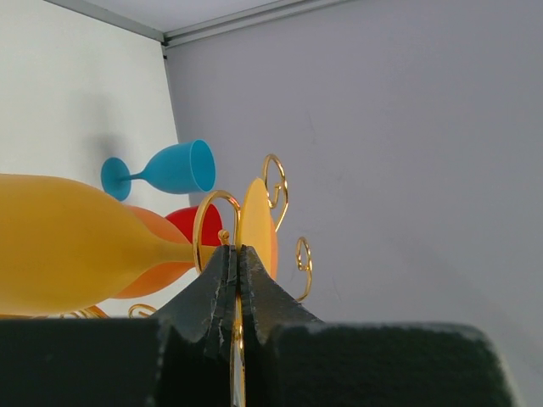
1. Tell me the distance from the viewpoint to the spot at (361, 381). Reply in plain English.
From the lens, the spot at (361, 381) is about 1.2 in away.
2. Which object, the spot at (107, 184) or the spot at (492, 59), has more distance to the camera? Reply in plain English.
Of the spot at (107, 184) and the spot at (492, 59), the one with the larger depth is the spot at (492, 59).
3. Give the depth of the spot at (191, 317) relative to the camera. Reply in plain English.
The depth of the spot at (191, 317) is 2.9 in.
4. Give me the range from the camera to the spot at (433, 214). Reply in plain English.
From where the picture was taken, the spot at (433, 214) is about 30.8 in away.
